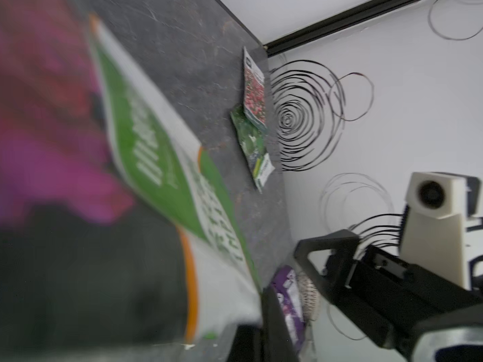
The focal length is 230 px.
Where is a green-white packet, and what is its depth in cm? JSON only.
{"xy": [249, 136], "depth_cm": 49.1}
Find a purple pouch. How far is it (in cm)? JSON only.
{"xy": [285, 286], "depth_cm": 50.6}
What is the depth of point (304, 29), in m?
0.66
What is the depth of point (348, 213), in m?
0.64
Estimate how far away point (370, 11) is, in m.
0.59
